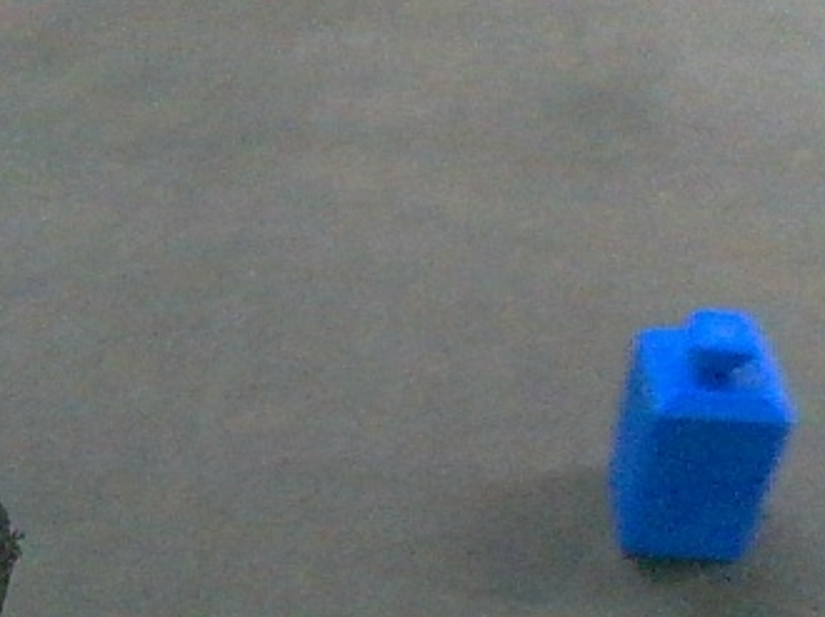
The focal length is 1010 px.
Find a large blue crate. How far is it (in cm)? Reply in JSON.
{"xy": [706, 413], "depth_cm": 32.0}
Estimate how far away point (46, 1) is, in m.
0.875
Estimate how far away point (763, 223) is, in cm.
57.0
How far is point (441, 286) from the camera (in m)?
0.507
